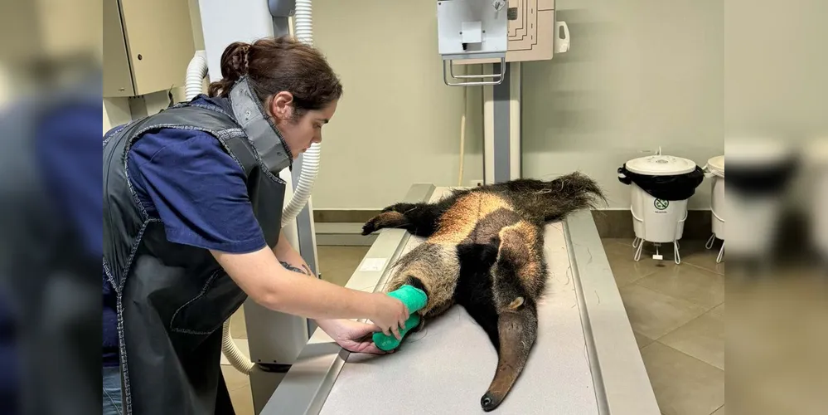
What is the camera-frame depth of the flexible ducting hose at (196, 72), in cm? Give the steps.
Edges: (197, 50), (192, 99)
Real span across the view ~ 12.8 cm
Span in the image = sqrt((197 - 192)**2 + (99 - 50)**2) = 49 px
Focal length ~ 590 px
Distance from the camera = focal length * real span / span in the image = 590 * 12.8 / 49 = 154.1 cm
